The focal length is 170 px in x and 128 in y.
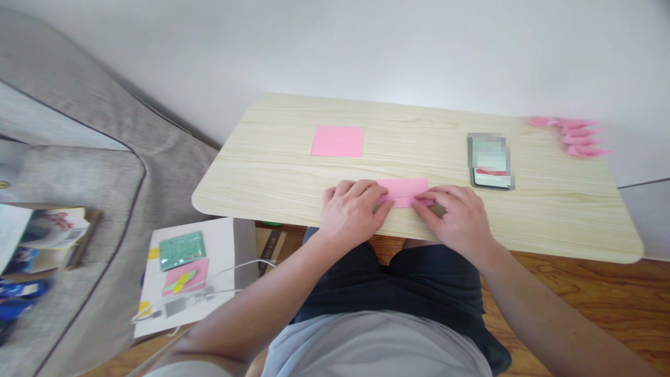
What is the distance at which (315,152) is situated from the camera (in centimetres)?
35.3

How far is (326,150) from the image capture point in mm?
351

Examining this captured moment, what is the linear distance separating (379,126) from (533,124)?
0.347 m

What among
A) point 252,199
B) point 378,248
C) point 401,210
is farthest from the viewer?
point 378,248

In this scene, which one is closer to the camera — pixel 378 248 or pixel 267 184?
pixel 267 184

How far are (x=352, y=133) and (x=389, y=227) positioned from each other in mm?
274

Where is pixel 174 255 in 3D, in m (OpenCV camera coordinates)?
(-0.468, 0.263, 0.578)

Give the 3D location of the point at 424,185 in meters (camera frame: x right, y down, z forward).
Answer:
(0.170, -0.008, 0.293)

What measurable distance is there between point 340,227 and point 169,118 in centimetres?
72.8

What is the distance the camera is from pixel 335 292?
320 millimetres

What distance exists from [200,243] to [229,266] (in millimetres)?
128

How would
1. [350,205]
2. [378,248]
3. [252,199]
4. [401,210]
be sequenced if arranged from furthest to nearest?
[378,248] > [252,199] > [401,210] > [350,205]

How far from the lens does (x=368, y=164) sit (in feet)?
1.067

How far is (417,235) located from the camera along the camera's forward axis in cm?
25.7

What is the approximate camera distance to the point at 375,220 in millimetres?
242

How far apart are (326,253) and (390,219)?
0.123m

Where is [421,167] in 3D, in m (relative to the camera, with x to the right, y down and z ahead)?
(0.175, -0.057, 0.311)

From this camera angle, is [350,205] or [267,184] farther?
[267,184]

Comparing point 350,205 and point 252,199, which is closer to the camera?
point 350,205

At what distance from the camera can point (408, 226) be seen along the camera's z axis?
0.264 meters

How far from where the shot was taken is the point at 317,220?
0.297 metres

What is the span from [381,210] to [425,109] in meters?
0.350

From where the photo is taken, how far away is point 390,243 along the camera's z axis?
2.957 ft
